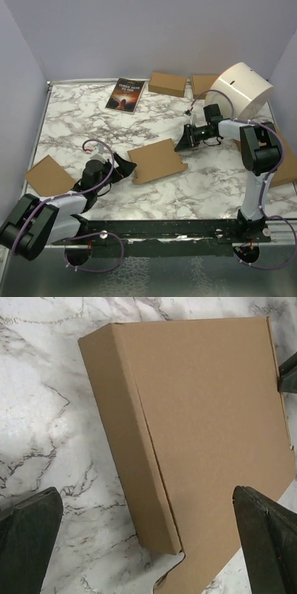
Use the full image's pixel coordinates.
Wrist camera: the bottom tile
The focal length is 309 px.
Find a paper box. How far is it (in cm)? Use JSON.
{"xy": [199, 436], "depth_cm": 19.6}
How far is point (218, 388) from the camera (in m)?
0.217
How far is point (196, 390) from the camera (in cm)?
19.8
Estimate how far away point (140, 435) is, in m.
0.163
